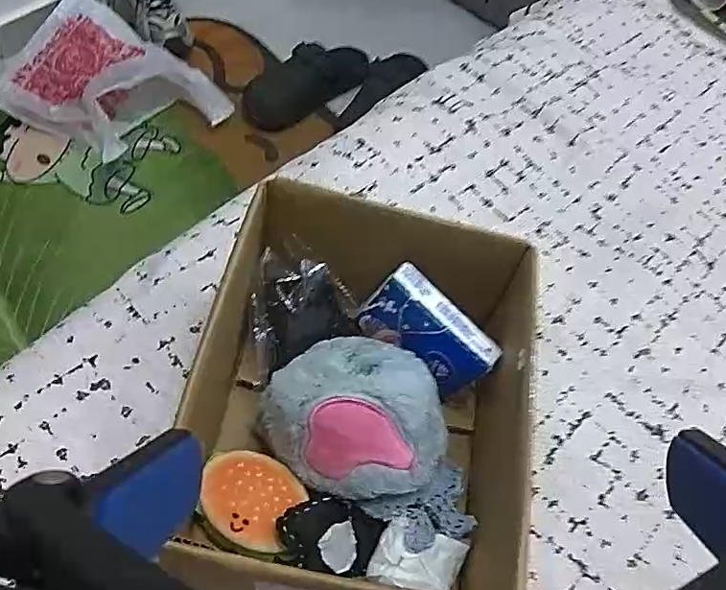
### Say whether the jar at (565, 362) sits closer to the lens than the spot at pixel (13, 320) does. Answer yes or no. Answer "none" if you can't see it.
none

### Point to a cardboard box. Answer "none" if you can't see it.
(512, 394)

